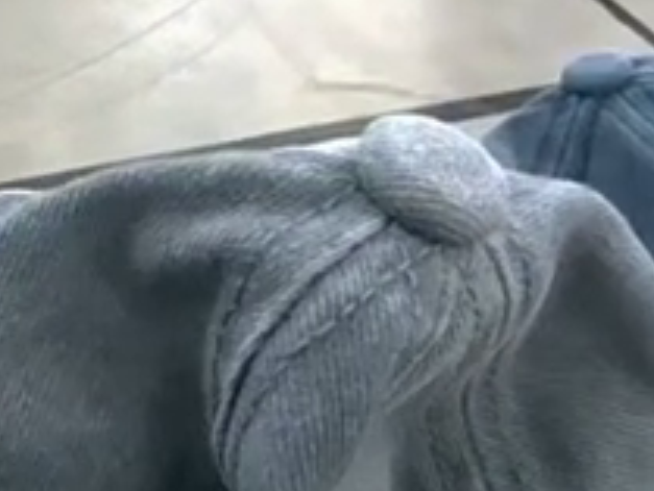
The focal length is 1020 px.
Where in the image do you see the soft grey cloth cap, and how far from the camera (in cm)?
(101, 467), 11.5 cm

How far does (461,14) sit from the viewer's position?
3.10 metres

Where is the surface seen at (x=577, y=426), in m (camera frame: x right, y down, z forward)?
(0.032, 0.024, 0.139)

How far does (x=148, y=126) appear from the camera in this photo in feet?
7.33

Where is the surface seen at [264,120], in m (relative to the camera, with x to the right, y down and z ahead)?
(-0.155, -0.283, 2.388)

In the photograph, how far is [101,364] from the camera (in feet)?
0.38

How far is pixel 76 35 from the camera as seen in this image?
2.40m

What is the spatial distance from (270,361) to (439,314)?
0.066 ft

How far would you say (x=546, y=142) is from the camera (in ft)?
0.94

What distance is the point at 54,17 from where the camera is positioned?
2.42 metres

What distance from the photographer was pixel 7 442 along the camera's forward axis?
0.365 ft

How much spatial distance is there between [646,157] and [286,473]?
0.19m

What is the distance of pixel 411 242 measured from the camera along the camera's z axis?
119mm
